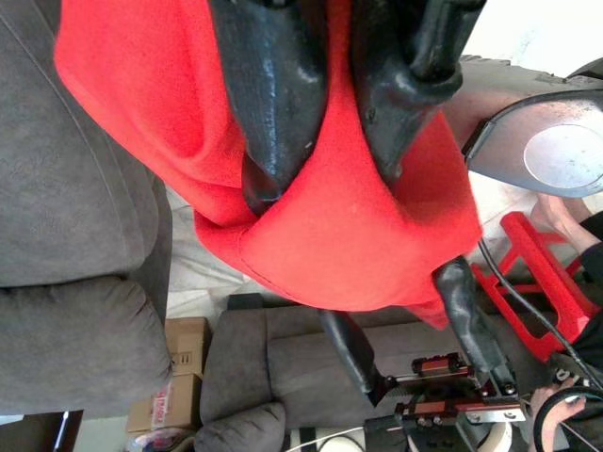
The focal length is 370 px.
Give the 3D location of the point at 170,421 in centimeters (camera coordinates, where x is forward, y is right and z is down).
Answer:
(128.7, -46.4, 68.0)

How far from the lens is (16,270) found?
0.591 m

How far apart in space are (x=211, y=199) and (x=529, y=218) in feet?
4.864

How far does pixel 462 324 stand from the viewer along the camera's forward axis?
0.567 ft

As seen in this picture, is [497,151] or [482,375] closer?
[482,375]

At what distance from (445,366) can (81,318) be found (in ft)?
1.965

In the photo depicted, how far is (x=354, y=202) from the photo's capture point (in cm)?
6.5

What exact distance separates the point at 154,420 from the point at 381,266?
148.1 centimetres

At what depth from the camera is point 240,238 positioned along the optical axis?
89 millimetres

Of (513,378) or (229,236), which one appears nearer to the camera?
(229,236)

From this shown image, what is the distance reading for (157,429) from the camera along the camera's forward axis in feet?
4.177

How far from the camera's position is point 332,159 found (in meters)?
0.061

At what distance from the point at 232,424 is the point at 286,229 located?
47.01 inches

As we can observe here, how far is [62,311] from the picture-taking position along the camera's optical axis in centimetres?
61.5

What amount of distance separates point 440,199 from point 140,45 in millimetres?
78

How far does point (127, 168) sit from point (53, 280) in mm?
231

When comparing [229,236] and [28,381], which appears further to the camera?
[28,381]

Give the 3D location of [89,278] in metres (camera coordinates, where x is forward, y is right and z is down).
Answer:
(0.648, -0.375, 0.092)

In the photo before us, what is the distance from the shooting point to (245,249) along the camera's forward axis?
0.086 m

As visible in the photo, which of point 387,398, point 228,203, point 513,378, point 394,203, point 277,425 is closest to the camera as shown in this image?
point 394,203

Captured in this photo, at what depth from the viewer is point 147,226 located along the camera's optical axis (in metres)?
0.695

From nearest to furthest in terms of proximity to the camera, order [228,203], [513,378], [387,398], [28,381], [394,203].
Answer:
1. [394,203]
2. [228,203]
3. [513,378]
4. [387,398]
5. [28,381]

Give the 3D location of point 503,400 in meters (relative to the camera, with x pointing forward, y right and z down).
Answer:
(0.200, 0.108, 0.095)
